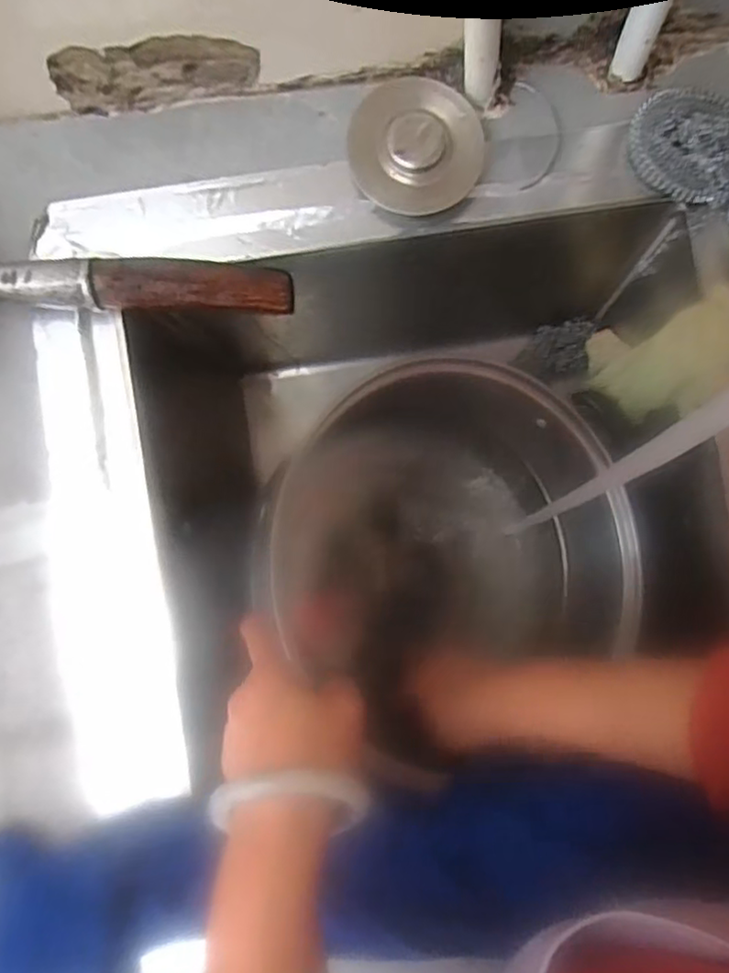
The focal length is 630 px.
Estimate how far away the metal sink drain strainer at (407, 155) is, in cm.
39.4
